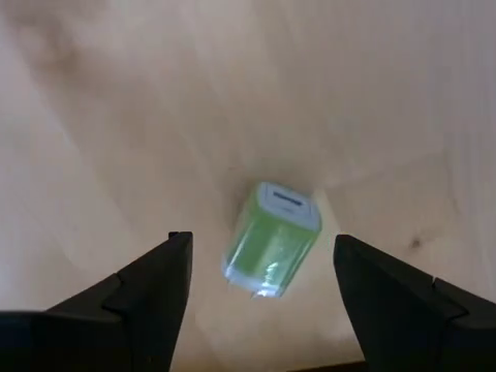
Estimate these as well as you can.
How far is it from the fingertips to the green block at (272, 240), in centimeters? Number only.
1.5
